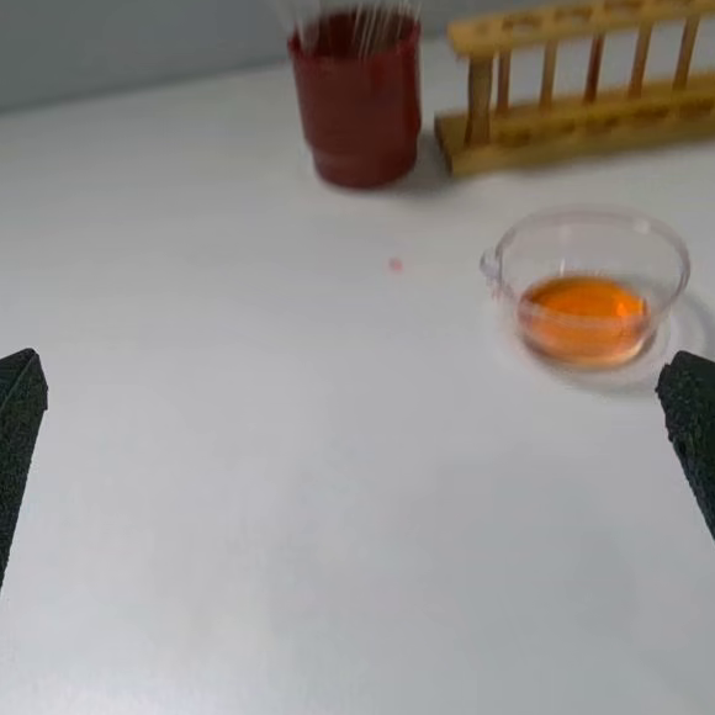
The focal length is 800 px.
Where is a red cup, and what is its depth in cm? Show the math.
Location: (359, 94)
Opposite edges: (353, 10), (353, 186)
Apparent size = 186 - 10 = 176 px
Actual size ≈ 11.0 cm
Depth = focal length × actual size / apparent size = 800 × 11.0 / 176 = 50.0 cm
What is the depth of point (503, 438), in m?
0.361
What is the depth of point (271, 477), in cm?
36.7
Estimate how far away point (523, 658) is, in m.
0.289
